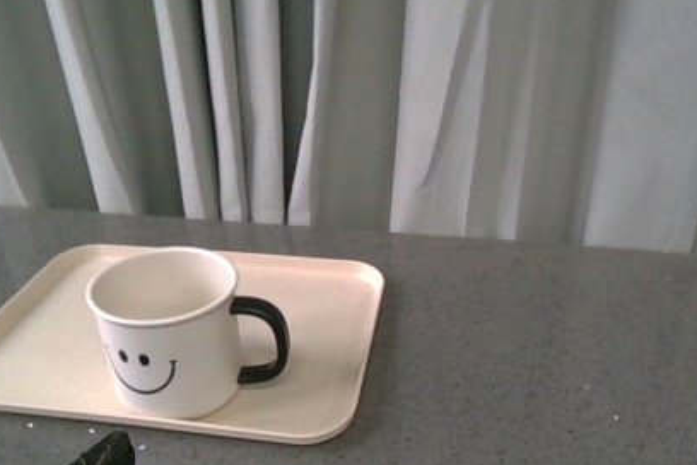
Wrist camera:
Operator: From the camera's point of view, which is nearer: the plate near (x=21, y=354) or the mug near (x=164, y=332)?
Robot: mug
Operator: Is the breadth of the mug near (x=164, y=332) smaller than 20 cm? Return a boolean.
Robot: True
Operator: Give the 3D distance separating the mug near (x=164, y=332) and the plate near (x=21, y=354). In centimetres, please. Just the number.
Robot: 18.6
